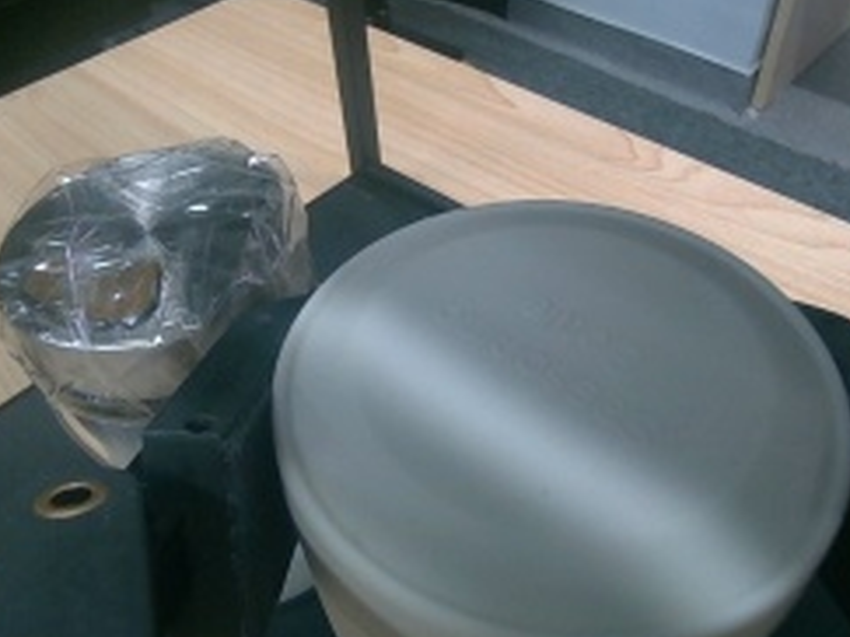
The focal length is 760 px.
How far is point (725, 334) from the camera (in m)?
0.087
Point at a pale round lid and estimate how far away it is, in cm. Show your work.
Pixel: (564, 411)
Edge pixels: (278, 421), (848, 421)
Size in pixels = 848 - 278 = 570 px
Physical size ≈ 5.8 cm
Depth = focal length × physical size / size in pixels = 760 × 5.8 / 570 = 7.7 cm
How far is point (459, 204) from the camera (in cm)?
35.0
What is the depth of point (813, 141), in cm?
153.0
